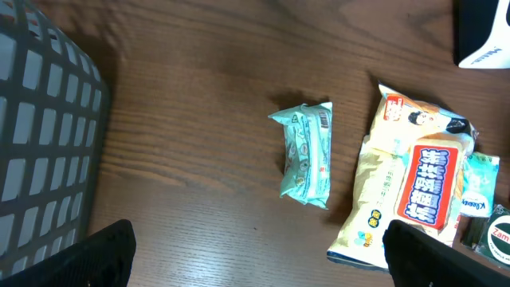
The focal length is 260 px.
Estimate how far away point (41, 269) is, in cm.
6.4
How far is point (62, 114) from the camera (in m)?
0.211
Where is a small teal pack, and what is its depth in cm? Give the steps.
Position in the image: (305, 119)
Opposite edges: (300, 106), (300, 202)
Apparent size = 202 − 106 = 96 px
Physical size ≈ 10.6 cm
Distance from the camera = focal length × physical size ÷ apparent size = 260 × 10.6 ÷ 96 = 28.7 cm
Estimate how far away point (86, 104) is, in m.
0.250
